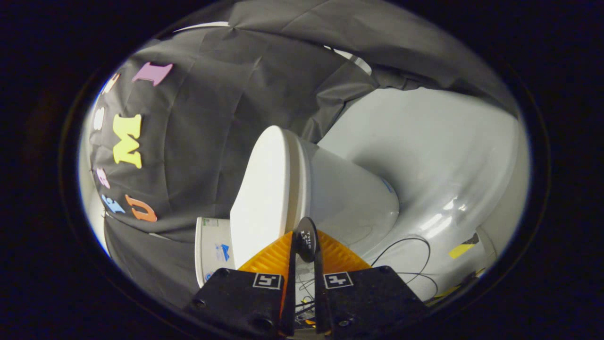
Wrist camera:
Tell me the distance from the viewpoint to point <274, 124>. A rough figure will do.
0.91 m
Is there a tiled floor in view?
no
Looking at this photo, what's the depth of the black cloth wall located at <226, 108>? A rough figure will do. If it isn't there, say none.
0.71 m
